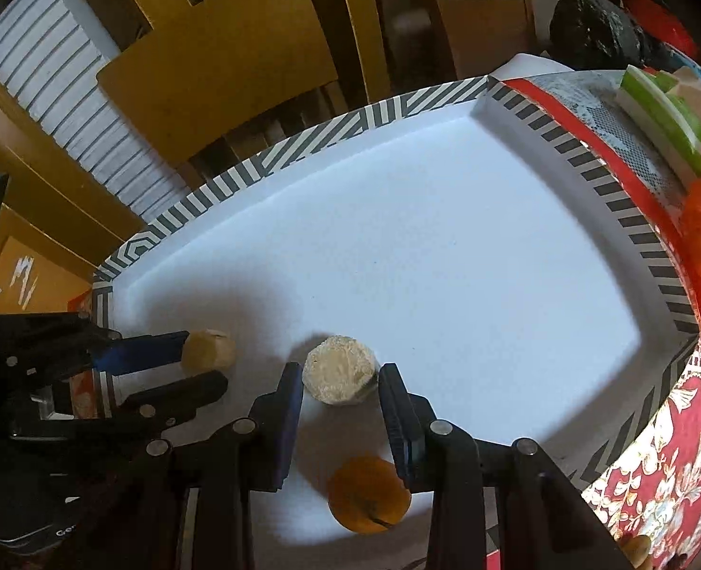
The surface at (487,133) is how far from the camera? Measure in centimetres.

approximately 17.6 cm

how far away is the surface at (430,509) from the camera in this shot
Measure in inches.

approximately 4.0 in

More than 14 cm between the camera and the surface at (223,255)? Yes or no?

yes

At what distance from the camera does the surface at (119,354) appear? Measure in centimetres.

approximately 10.6 cm

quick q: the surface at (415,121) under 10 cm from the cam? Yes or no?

no

